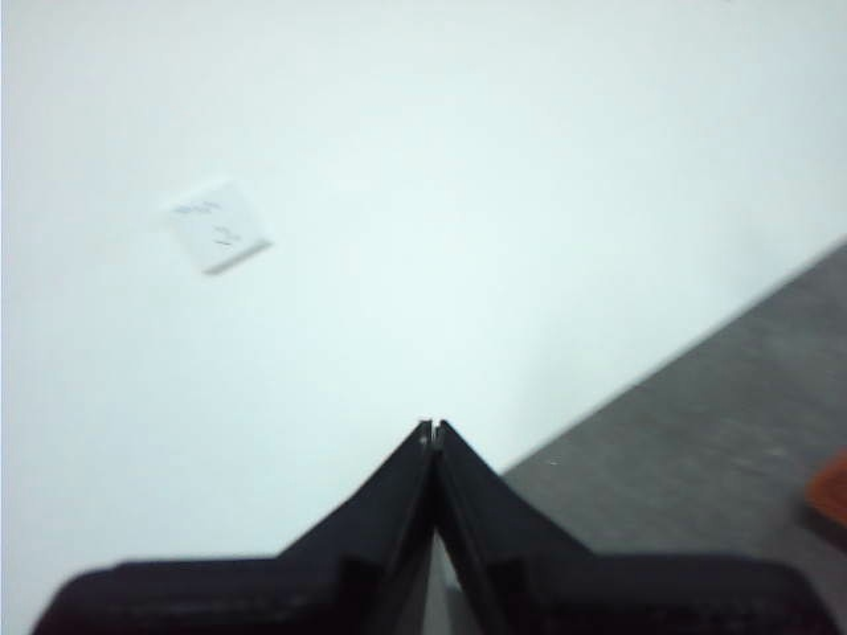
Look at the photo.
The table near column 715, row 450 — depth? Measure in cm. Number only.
75.4

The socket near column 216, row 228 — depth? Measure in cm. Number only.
73.4

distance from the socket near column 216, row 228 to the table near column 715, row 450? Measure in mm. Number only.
675

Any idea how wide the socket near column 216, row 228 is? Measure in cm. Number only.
9.5

